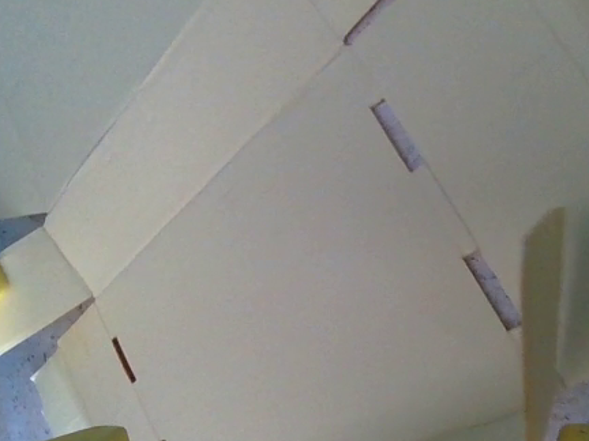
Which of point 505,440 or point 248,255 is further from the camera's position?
point 248,255

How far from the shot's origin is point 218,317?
184 millimetres

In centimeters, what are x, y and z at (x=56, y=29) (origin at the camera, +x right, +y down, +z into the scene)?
(-9.5, -7.7, 22.5)

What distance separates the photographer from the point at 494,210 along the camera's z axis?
121 millimetres

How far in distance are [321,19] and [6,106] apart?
0.180 metres

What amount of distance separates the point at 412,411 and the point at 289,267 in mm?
55

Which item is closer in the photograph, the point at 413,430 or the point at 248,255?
the point at 413,430

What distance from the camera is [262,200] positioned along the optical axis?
16.6 centimetres

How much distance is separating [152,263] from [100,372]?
67 mm

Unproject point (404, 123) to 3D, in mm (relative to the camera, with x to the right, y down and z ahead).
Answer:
(28, -24, 134)

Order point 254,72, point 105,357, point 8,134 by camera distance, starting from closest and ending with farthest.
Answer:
point 254,72 < point 105,357 < point 8,134

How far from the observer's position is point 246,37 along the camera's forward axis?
0.164 metres

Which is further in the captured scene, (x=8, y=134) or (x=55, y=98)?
(x=8, y=134)

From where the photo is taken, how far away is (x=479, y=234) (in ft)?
0.407

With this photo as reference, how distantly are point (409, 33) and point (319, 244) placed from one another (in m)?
0.061

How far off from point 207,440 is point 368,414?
74 millimetres

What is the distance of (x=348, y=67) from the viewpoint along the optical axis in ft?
0.467

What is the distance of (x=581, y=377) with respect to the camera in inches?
4.42

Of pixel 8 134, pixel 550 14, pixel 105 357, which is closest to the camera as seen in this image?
pixel 550 14

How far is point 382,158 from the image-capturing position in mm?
138

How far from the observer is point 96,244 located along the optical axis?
22.5cm

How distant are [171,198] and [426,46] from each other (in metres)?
0.104

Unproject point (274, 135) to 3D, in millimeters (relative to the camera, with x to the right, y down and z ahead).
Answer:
(-6, -25, 160)
